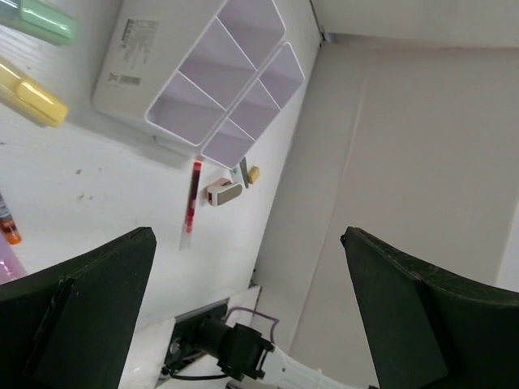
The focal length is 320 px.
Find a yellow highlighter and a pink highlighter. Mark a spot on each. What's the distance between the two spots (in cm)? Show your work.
Yellow highlighter: at (20, 91), depth: about 23.3 cm
Pink highlighter: at (11, 269), depth: about 26.6 cm
Offset across the image: about 14.4 cm
Depth offset = 26.6 - 23.3 = 3.3 cm
Total distance = sqrt(offset across the image^2 + depth offset^2) = sqrt(14.4^2 + 3.3^2) = 14.8 cm
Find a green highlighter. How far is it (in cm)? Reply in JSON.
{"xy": [35, 18], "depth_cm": 22.9}
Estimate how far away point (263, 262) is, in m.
0.92
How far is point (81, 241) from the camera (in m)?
0.33
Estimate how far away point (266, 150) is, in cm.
70.7
